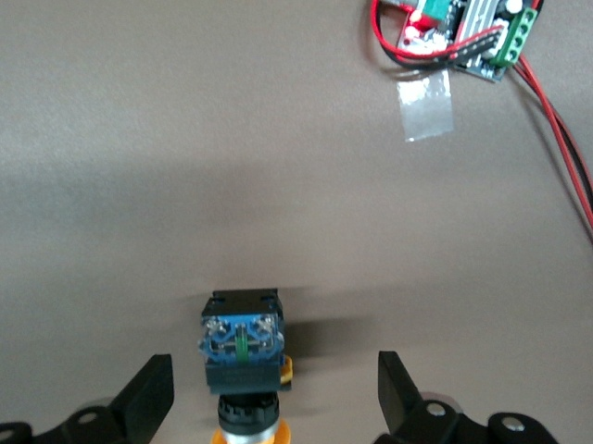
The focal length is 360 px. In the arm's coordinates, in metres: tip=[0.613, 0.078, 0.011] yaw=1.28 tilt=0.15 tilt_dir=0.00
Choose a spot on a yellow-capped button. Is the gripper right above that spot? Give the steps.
Yellow-capped button: at (241, 347)
Going straight down, the gripper lands at: (276, 361)
Gap right in the image ~ -0.015 m
Gap up in the image ~ 0.011 m
Image right, in the arm's axes = (cos(yaw), sin(yaw)) = (cos(1.28), sin(1.28)) = (0.287, 0.958)
Image up, in the arm's axes = (-sin(yaw), cos(yaw)) = (-0.958, 0.287)
Move = gap right * image right + gap up * image up = -0.015 * (0.287, 0.958) + 0.011 * (-0.958, 0.287) = (-0.015, -0.011) m
Goal = tip + move = (0.613, 0.078) + (-0.015, -0.011) = (0.598, 0.067) m
Distance to move = sqrt((-0.015)**2 + (-0.011)**2) = 0.019 m
Lined up (within 0.02 m)? 0.019 < 0.02, so yes
